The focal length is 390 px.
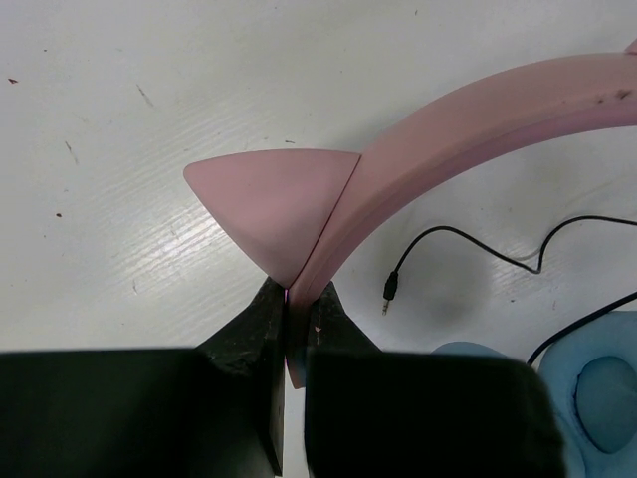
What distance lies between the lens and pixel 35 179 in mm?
267

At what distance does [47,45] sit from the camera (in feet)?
0.83

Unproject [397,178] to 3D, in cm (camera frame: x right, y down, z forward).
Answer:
(1.9, -1.5, 9.4)

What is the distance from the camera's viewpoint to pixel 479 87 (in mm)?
97

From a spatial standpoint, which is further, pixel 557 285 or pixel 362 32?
pixel 557 285

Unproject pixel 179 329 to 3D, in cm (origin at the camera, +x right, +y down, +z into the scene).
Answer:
(-10.2, 6.3, 28.5)

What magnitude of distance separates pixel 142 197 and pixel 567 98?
257mm

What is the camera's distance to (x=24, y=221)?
10.70 inches

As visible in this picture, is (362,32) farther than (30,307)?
No

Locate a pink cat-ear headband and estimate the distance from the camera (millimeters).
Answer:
(478, 119), 89 millimeters

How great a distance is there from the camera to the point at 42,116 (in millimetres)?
261

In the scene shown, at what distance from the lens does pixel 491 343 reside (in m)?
0.29

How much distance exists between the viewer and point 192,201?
0.889 ft

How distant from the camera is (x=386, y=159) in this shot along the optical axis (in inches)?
3.92

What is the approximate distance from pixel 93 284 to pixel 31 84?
5.53 inches

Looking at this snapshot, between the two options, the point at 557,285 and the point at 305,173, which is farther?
the point at 557,285

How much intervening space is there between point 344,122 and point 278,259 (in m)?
0.17

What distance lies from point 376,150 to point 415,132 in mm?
11
